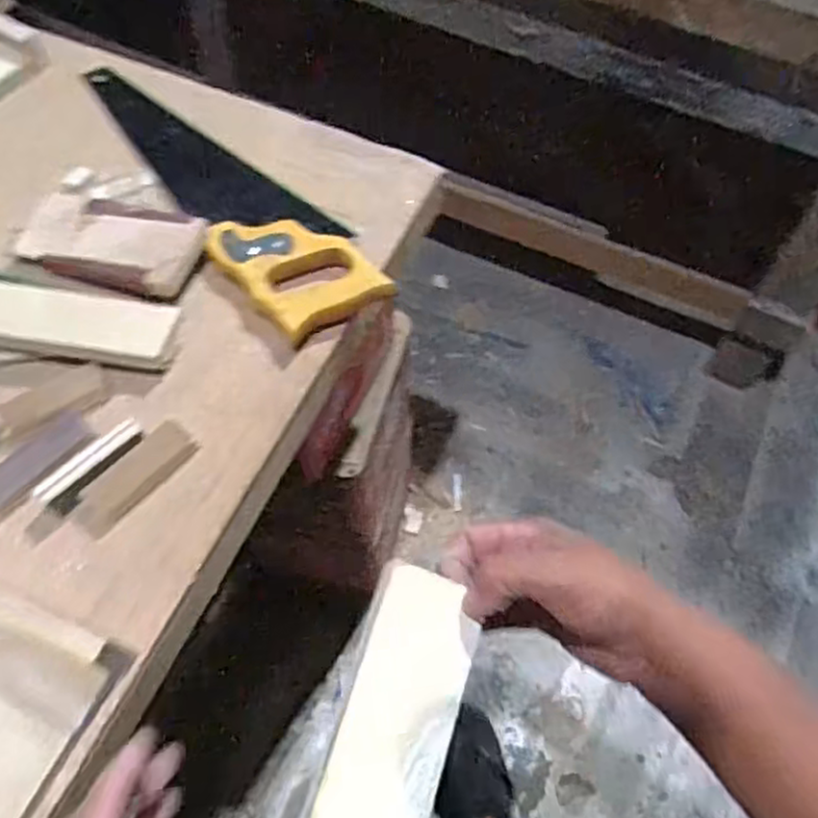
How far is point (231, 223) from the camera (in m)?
0.627
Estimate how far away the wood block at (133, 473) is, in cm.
50.8
